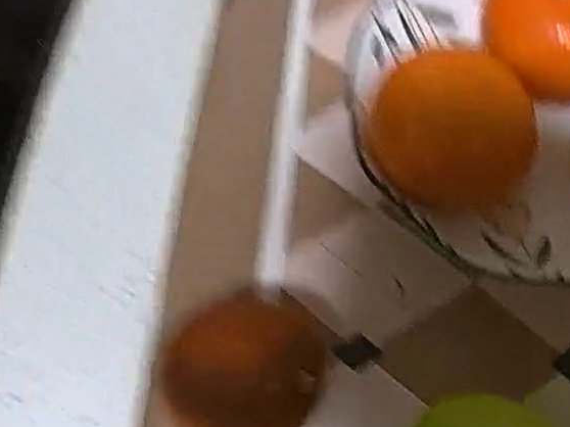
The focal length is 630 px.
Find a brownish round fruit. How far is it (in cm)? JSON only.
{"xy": [243, 368], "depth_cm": 18.7}
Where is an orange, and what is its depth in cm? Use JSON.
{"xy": [556, 22], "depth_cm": 19.3}
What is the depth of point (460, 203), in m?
0.191
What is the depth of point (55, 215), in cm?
28.2
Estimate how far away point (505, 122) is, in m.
0.187
